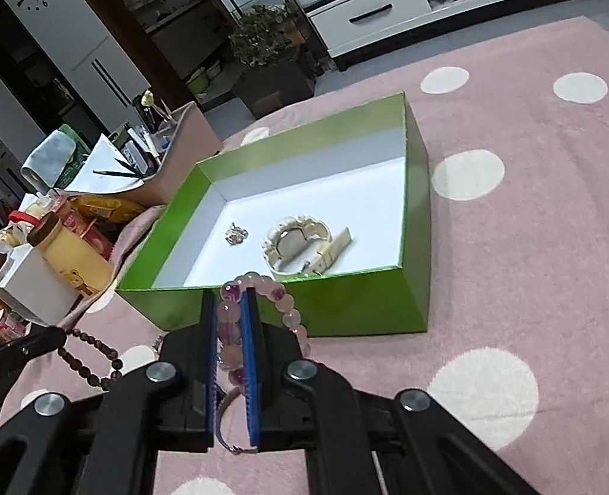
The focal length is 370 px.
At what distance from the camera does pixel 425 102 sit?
0.426m

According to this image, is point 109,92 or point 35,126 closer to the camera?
point 109,92

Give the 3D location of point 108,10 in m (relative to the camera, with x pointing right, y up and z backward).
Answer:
(-1.392, 1.756, -2.005)

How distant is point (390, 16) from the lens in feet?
4.922

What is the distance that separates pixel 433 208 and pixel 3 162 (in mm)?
4366

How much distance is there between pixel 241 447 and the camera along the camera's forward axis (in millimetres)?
237

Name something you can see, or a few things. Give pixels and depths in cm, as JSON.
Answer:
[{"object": "open green cardboard box", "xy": [414, 201], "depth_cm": 24.3}, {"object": "small gold trinket", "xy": [237, 233], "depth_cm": 40.9}, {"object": "cream-coloured wristwatch", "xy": [299, 248], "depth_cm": 34.8}]

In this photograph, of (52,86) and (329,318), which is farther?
(52,86)

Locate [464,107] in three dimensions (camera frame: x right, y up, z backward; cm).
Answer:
(19.3, 15.3, -37.8)

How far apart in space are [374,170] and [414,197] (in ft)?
0.477

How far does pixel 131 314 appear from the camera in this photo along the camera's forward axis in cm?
41.8

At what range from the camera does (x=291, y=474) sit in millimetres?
209

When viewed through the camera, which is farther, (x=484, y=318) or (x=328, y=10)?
(x=328, y=10)

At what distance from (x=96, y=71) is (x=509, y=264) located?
317.5cm

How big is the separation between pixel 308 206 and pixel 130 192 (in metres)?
0.342

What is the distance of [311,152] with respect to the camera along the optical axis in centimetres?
39.4

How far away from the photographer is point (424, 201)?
28.3cm

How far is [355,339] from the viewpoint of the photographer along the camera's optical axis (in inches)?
10.38
